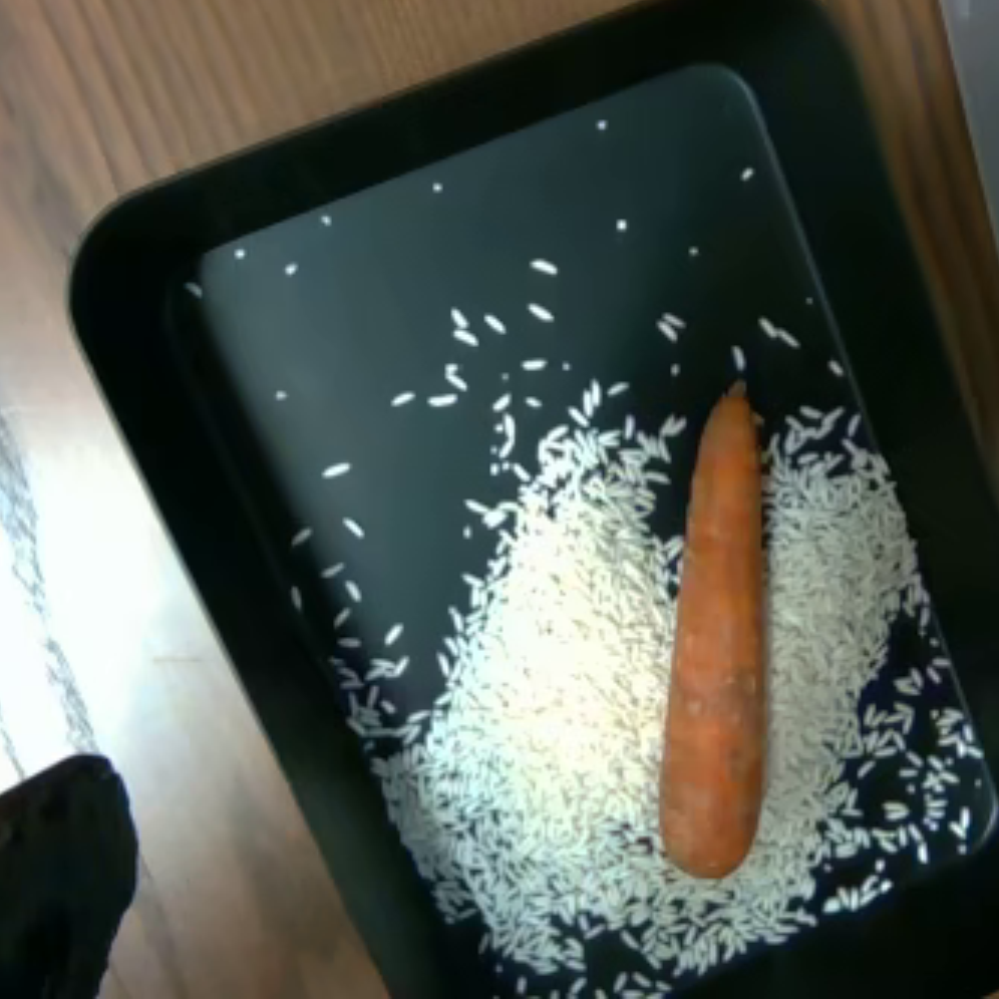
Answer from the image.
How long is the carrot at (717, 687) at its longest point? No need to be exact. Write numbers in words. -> Thirteen centimetres.
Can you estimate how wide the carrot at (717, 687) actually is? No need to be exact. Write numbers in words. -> Two centimetres.
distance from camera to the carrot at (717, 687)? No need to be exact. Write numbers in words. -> Twenty-six centimetres.
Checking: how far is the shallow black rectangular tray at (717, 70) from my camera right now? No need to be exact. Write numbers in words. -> Twenty-six centimetres.
